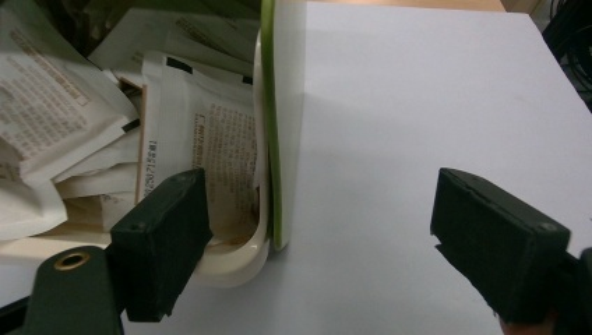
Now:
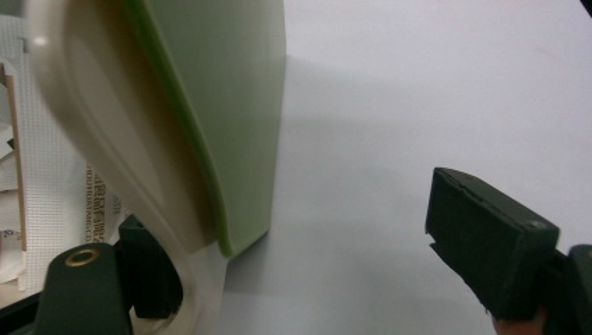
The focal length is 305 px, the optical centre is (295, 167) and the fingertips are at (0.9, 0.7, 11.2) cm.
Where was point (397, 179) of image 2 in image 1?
[398, 202]
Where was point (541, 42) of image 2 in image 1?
[516, 89]
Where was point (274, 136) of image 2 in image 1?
[295, 162]
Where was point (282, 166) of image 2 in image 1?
[300, 188]
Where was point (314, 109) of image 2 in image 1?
[327, 140]
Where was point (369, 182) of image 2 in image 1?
[374, 204]
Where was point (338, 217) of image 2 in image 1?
[347, 232]
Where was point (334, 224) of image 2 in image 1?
[344, 238]
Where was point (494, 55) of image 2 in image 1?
[477, 98]
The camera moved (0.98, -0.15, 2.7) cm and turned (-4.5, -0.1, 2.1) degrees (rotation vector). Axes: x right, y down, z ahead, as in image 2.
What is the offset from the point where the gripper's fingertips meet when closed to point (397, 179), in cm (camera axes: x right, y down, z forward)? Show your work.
In image 1: (398, 202)
Lens distortion: small
Corrected for the turn = (398, 202) rotated by (4.5, 0.1, -2.1) degrees = (399, 174)
Parallax in y = 174 − 179 = -5 px, too small to triangulate
Depth ≈ 14.6 cm
Right of the camera = (x − centre x) × depth ÷ focal length = (397 − 295) × 14.6 ÷ 305 = 4.9 cm
Down from the camera = (y − centre y) × depth ÷ focal length = (179 − 167) × 14.6 ÷ 305 = 0.6 cm
Offset = (right, down, depth) − fingertips = (4.9, 0.6, 14.6) − (0.9, 0.7, 11.2) = (4.0, -0.1, 3.4) cm
If I closed now, would that point be between the fingertips? no
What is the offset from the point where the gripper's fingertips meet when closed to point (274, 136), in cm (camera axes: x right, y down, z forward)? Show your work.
In image 1: (295, 162)
Lens distortion: small
Corrected for the turn = (295, 162) rotated by (4.5, 0.1, -2.1) degrees = (295, 138)
Parallax in x = 295 − 274 = 21 px
Pixels from centre = 295 − 295 = 0 px
Depth = (focal length × move right − pixels from centre × move ahead) ÷ parallax = (305 × 0.98 − 0 × 2.7) ÷ 21 = (298.9 − 0) ÷ 21 = 298.9 ÷ 21 = 14.2 cm
Right of the camera = (x − centre x) × depth ÷ focal length = (274 − 295) × 14.2 ÷ 305 = -1.0 cm
Down from the camera = (y − centre y) × depth ÷ focal length = (136 − 167) × 14.2 ÷ 305 = -1.4 cm
Offset = (right, down, depth) − fingertips = (-1.0, -1.4, 14.2) − (0.9, 0.7, 11.2) = (-1.9, -2.1, 3.0) cm
If I closed now, would that point be between the fingertips? no
